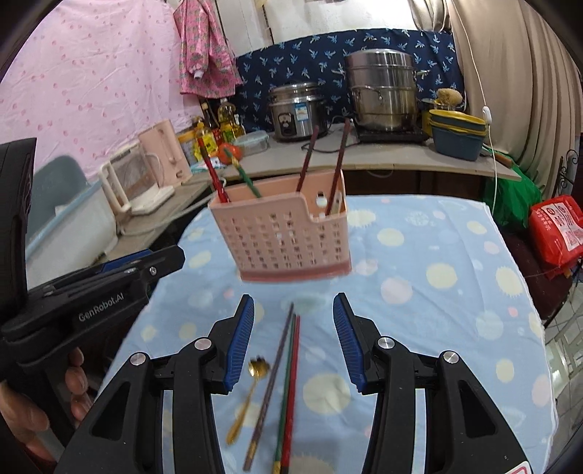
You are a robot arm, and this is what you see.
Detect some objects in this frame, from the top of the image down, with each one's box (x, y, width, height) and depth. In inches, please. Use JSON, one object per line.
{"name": "stainless steel steamer pot", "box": [345, 49, 80, 82], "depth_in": 23.0}
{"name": "silver rice cooker", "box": [269, 82, 59, 60], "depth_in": 31.3}
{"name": "cooking oil bottle", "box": [218, 98, 26, 45], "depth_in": 37.6}
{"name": "cooking oil bottle", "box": [234, 113, 12, 25], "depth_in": 39.1}
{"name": "cooking oil bottle", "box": [193, 117, 25, 44], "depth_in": 33.6}
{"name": "blue plastic basin", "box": [432, 127, 52, 34], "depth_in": 20.0}
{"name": "clear plastic container", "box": [233, 130, 36, 27], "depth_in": 33.1}
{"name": "chopstick", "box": [198, 139, 32, 64], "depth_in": 12.9}
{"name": "pink plastic basket", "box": [209, 170, 142, 112], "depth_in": 12.0}
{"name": "gold spoon", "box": [226, 357, 44, 88], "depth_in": 9.5}

